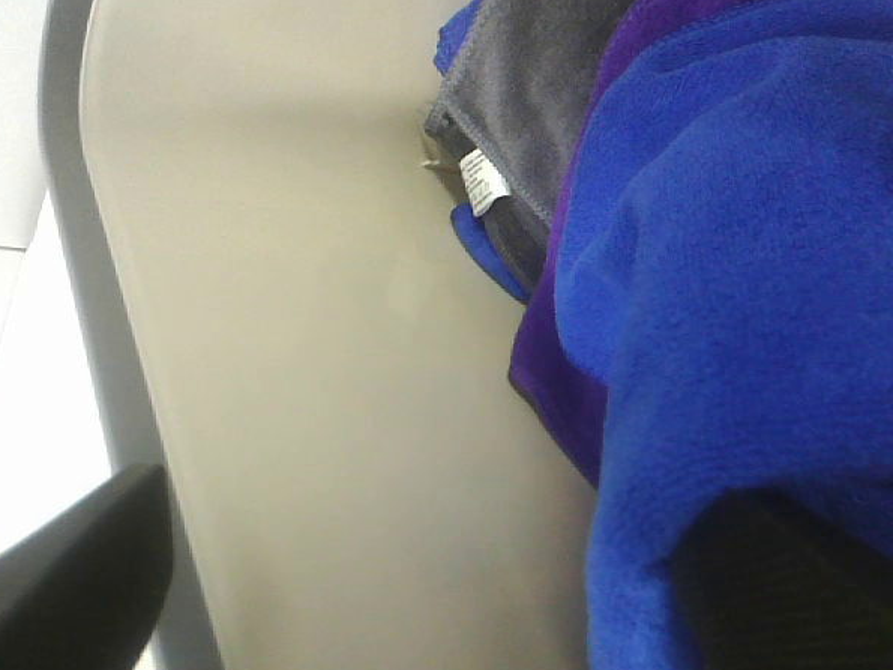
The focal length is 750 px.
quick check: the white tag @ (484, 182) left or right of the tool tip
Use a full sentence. Aligning the TCP with the white tag @ (484, 182) requires a shift to the right.
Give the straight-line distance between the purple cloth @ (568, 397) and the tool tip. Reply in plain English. Straight-line range from the fingertips to the purple cloth @ (568, 397): 5.8 in.
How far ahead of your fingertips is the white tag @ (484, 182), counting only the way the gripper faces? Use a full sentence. Only counting the approach direction, the white tag @ (484, 182) is forward of the fingertip plane by 7.9 in.
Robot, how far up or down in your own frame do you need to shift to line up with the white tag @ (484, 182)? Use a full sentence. The vertical component of the white tag @ (484, 182)'s offset from the gripper axis, in the wrist image, is 0.6 in up.
